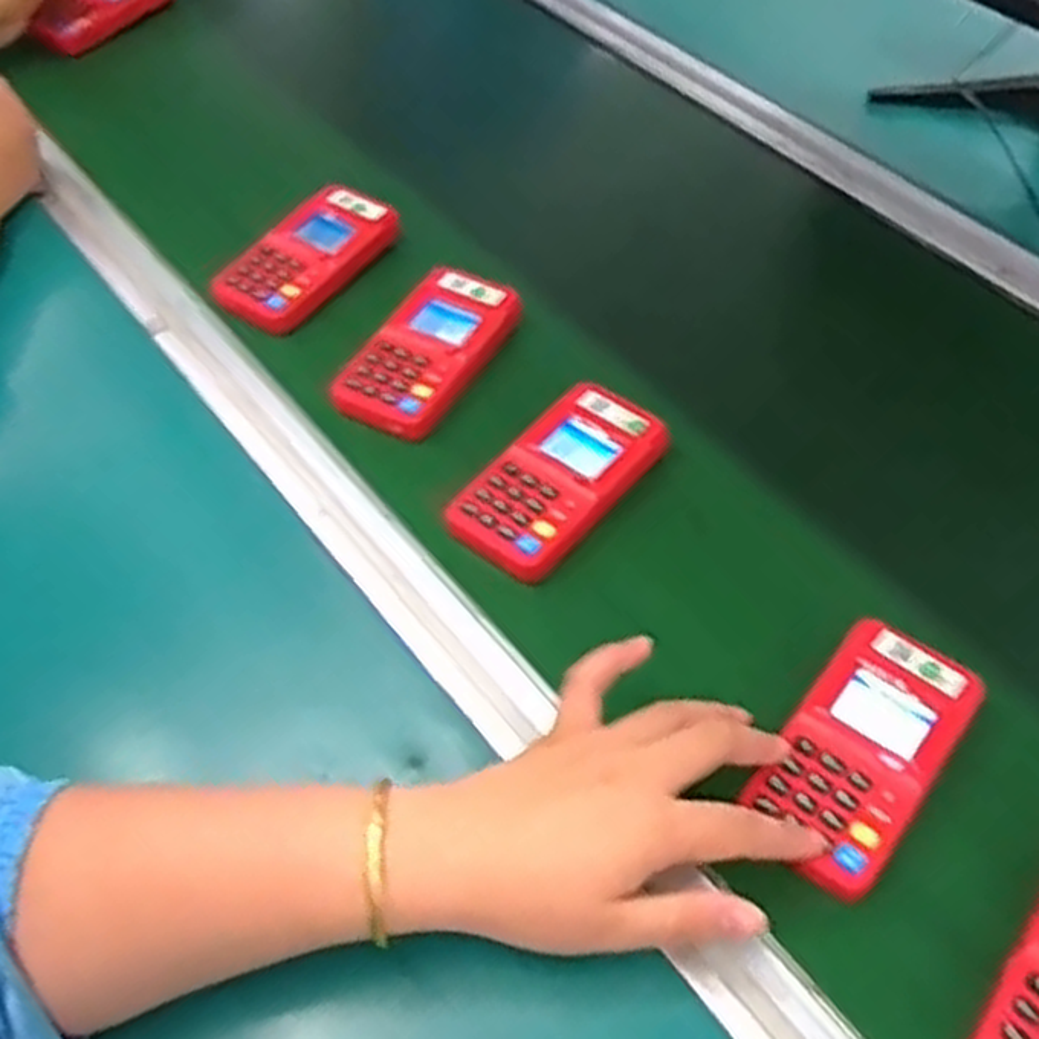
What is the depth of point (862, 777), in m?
0.48
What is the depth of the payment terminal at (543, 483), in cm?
59.9
